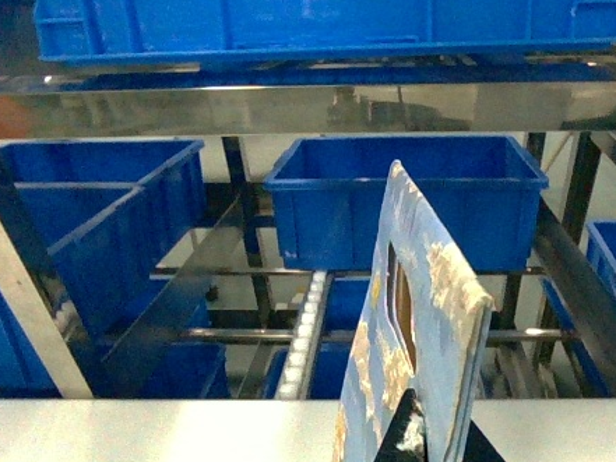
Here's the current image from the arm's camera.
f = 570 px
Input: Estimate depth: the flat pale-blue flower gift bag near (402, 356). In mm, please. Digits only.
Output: 115
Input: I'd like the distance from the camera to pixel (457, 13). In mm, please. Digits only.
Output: 383
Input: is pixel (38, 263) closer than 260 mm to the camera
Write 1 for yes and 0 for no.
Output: 0
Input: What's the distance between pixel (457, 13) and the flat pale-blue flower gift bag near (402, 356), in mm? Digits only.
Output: 330
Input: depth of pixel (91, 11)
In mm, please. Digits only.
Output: 419
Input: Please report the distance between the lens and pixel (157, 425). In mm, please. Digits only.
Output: 615
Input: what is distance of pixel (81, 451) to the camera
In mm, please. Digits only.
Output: 602
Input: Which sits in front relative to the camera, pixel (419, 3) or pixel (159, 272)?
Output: pixel (419, 3)
